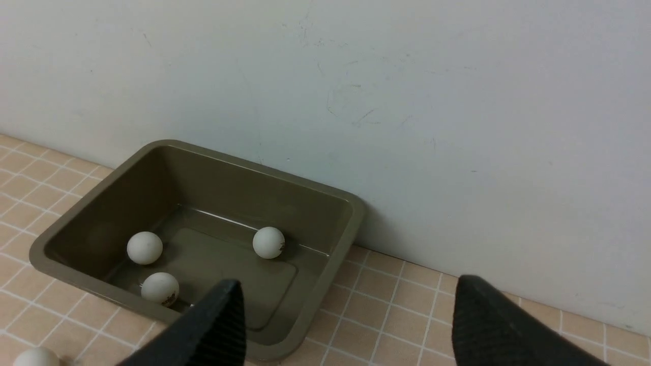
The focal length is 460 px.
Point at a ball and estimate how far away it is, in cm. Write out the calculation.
Position in the image: (267, 238)
Opposite edges: (268, 226), (268, 258)
Apparent span = 258 - 226 = 32 px
Actual span ≈ 4.0 cm
Distance from the camera = focal length × actual span / apparent span = 460 × 4.0 / 32 = 57.5 cm
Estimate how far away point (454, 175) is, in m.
0.490
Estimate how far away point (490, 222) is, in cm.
51.5
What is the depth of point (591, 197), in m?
0.451
